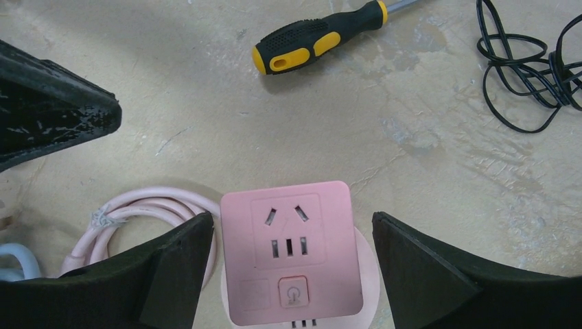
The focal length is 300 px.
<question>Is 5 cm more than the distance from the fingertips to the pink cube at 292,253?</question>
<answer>yes</answer>
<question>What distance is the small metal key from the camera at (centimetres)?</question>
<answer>I can't spot any small metal key.</answer>
